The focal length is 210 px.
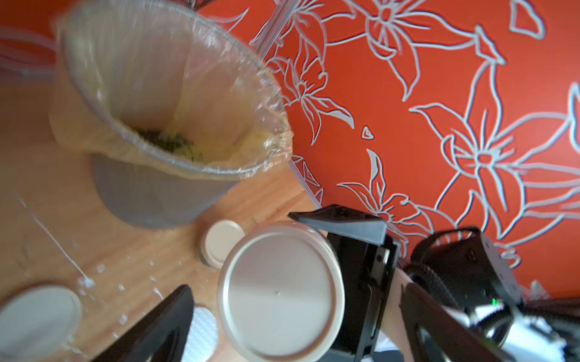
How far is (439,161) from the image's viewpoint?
55.3cm

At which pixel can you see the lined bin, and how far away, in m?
[152, 201], 0.332 m

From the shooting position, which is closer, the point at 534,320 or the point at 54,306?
the point at 534,320

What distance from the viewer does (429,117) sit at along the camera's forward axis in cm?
53.2

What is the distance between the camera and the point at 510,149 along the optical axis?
46.3 centimetres

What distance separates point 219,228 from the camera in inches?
16.43

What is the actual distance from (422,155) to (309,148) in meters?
0.36

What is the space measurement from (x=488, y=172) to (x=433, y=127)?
156mm

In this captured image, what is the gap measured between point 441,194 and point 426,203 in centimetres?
4.7

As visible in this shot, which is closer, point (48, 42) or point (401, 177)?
point (48, 42)

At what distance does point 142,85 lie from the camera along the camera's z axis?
0.37 meters

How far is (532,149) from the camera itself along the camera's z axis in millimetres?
443

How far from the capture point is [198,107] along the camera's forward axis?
0.43 metres

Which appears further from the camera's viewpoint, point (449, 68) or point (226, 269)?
point (449, 68)

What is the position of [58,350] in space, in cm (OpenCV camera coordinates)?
(-31.0, 21.2, 30.1)

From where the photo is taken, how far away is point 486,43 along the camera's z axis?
1.405 ft

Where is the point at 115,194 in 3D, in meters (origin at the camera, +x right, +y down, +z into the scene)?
(-0.269, 0.020, 0.336)

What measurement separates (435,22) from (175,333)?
0.66 m
